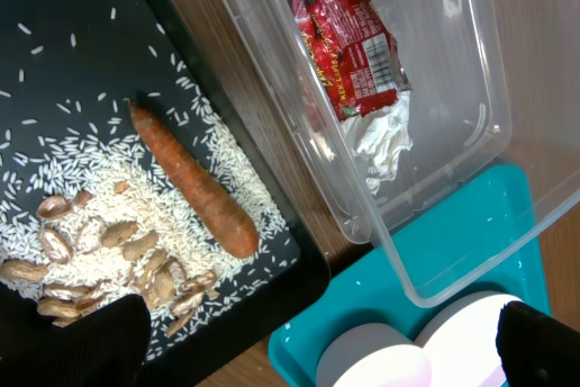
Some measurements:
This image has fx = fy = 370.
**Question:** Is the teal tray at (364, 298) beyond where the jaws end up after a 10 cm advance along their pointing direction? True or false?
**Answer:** true

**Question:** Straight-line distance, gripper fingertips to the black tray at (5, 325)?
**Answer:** 24.5 cm

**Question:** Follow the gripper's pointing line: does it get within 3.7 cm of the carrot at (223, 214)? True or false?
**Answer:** false

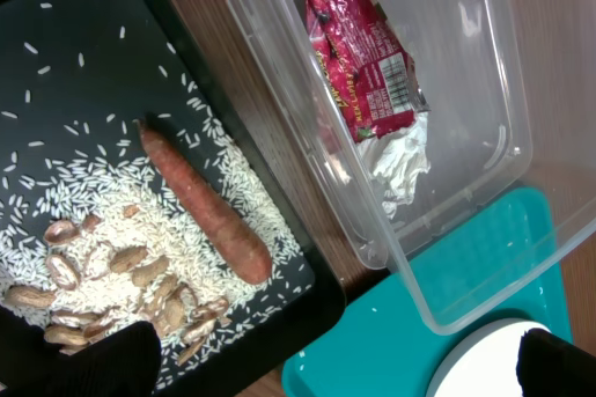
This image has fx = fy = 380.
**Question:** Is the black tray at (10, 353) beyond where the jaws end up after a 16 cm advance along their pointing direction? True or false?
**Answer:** false

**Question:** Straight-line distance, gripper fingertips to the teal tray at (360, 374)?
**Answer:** 30.0 cm

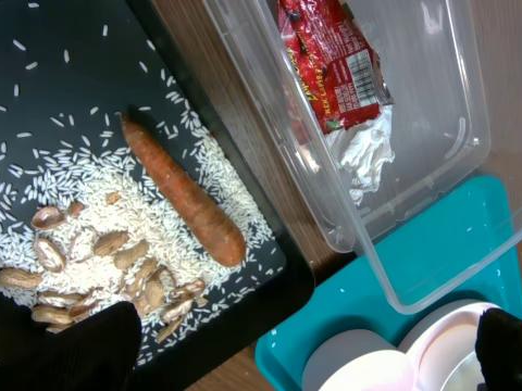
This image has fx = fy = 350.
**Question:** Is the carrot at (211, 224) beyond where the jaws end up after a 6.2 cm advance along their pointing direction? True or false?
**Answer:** true

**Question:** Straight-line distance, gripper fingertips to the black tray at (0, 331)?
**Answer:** 24.5 cm

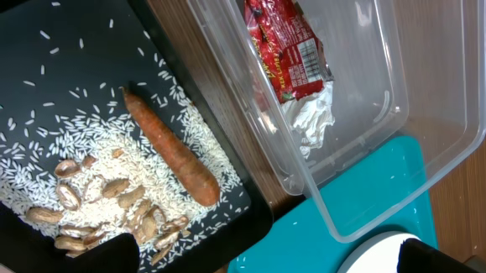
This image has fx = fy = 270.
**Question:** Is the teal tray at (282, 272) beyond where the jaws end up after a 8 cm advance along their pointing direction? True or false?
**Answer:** true

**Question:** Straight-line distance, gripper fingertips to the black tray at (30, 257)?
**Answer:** 24.5 cm

